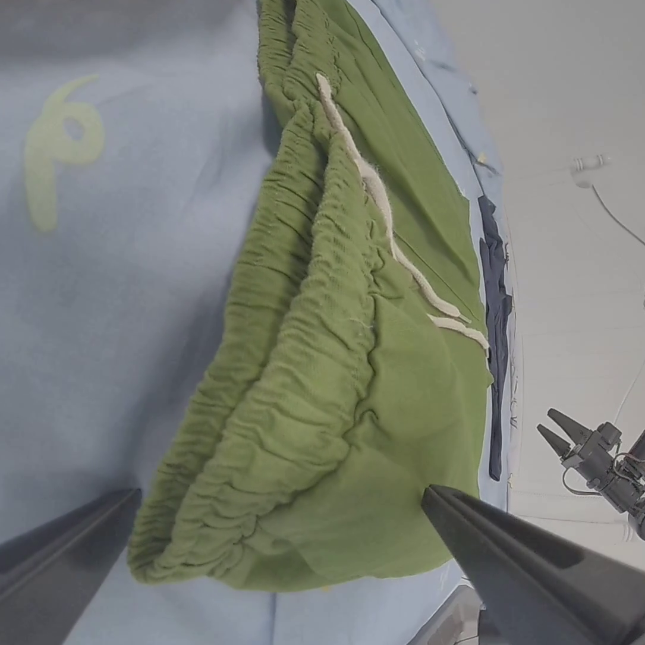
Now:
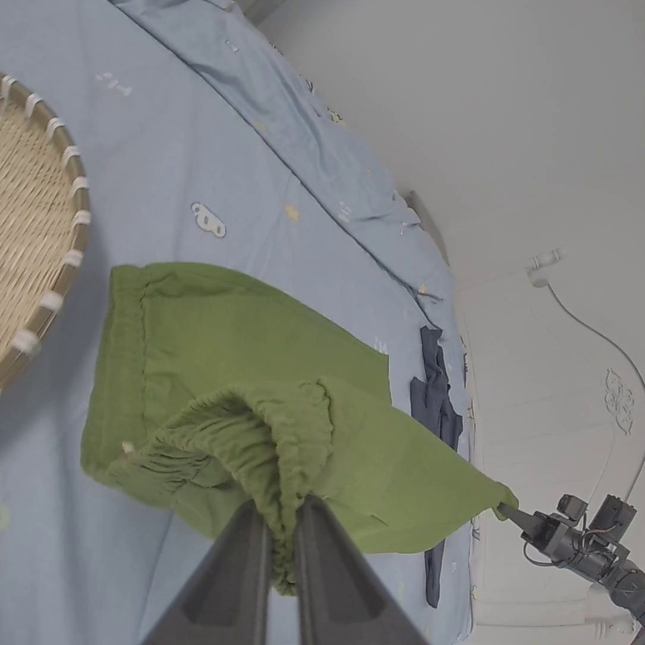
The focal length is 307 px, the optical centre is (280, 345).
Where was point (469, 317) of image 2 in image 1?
[511, 208]
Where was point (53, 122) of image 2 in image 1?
out of view
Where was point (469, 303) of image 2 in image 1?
[510, 195]
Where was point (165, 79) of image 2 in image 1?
out of view
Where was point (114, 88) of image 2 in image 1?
out of view
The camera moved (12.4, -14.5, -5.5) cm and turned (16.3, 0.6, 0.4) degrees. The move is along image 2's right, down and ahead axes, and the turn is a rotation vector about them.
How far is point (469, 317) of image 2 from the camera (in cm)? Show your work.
Match in image 1: (511, 208)
Lens distortion: too large to triangulate
Depth ≈ 125.6 cm
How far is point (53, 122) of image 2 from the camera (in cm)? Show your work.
Match in image 1: out of view, so can't triangulate
Depth ≈ 15.2 cm
